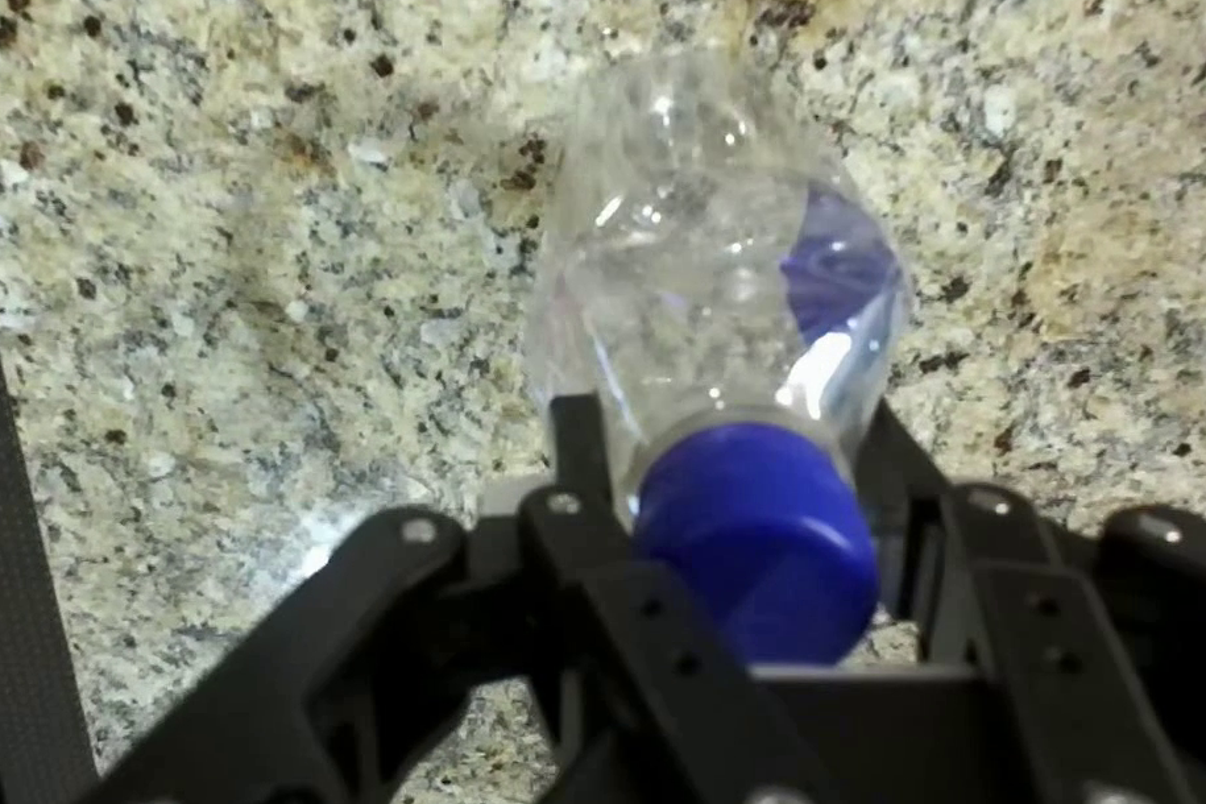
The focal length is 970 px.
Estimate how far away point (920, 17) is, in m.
0.268
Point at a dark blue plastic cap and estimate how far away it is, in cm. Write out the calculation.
Position in the image: (751, 521)
Edge pixels: (678, 443), (859, 637)
Apparent size = √((859 - 678)² + (637 - 443)²) = 265 px
Real size ≈ 3.4 cm
Distance from the camera = focal length · real size / apparent size = 970 · 3.4 / 265 = 12.4 cm
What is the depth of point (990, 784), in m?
0.083
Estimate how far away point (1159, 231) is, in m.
0.298
